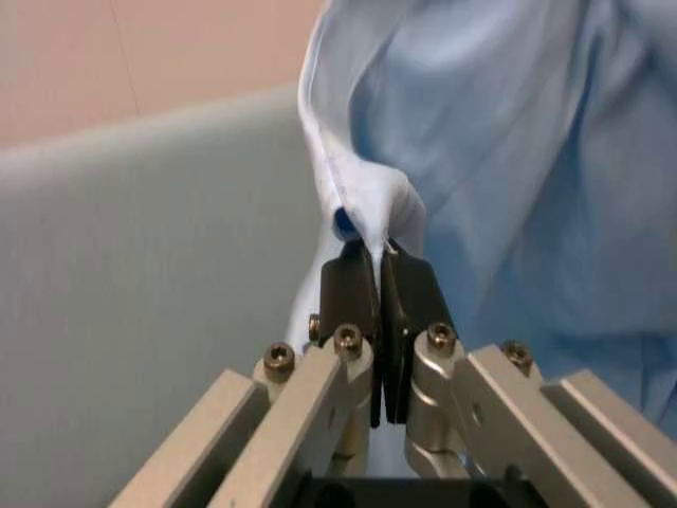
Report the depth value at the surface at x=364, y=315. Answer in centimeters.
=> 10cm.
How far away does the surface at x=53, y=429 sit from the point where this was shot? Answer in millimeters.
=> 457mm.
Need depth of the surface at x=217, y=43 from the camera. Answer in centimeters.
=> 58cm.
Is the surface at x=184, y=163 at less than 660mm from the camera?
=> Yes.
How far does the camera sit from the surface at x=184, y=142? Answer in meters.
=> 0.49m.
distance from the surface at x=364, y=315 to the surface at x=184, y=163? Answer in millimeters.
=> 464mm.
